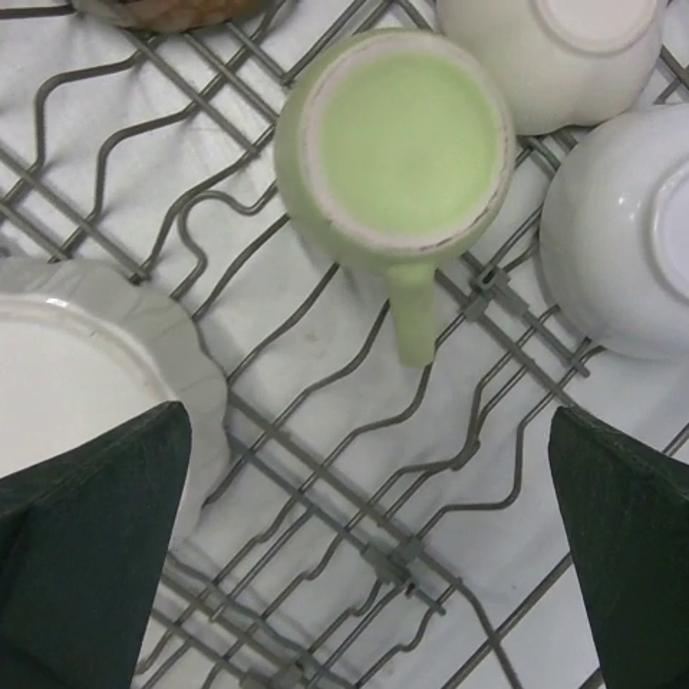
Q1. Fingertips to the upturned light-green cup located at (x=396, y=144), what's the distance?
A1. roughly 0.071 meters

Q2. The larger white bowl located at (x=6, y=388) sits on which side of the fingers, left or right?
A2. left

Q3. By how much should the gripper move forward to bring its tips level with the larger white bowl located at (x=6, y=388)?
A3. roughly 0.044 meters

